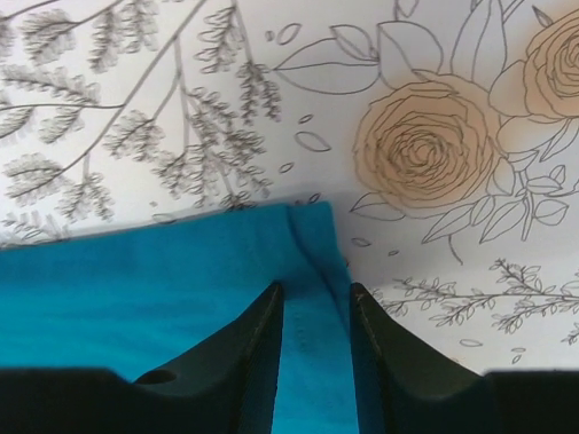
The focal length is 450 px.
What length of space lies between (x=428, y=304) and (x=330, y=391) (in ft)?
0.201

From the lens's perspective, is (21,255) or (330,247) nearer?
(330,247)

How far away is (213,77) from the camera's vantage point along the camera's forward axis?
0.119m

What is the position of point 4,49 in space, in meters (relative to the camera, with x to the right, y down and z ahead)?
(-0.075, -0.044, 0.124)

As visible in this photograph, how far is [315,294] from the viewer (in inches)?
6.10

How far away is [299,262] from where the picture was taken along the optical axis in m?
0.148

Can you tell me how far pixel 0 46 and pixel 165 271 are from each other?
0.079 metres

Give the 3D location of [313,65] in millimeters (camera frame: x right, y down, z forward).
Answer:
(6, -38, 113)

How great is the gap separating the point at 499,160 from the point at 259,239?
75 millimetres

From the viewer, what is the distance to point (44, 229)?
160 millimetres

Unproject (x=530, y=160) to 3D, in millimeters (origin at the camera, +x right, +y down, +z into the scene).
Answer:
(65, -15, 118)

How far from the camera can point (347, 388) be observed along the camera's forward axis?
0.182 meters

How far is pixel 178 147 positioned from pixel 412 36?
0.231ft

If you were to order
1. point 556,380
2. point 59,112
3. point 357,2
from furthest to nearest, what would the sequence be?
point 59,112 > point 357,2 > point 556,380

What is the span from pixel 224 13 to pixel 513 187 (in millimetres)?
89

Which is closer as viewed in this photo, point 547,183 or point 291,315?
point 547,183

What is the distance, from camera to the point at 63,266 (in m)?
0.164

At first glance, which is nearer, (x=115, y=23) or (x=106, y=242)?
(x=115, y=23)

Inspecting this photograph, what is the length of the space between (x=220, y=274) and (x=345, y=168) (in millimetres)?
58

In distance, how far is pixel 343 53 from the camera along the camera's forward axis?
11.0 centimetres

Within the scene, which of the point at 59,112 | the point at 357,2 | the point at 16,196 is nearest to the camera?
the point at 357,2

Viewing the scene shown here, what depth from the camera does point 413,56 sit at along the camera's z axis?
0.354 ft

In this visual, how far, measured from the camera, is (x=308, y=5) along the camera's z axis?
0.105 m
